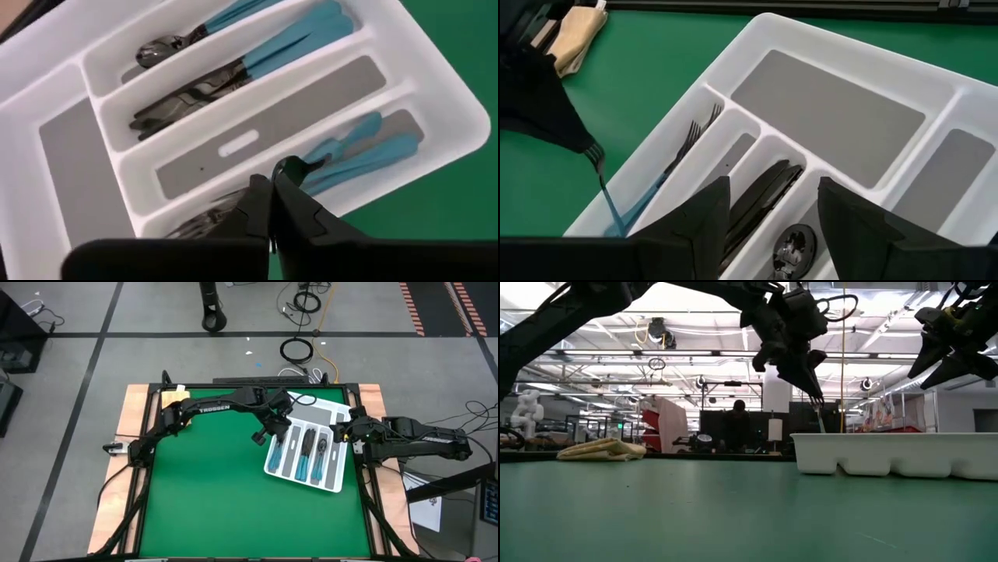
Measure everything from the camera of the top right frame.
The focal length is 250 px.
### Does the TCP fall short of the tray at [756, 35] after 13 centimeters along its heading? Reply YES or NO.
YES

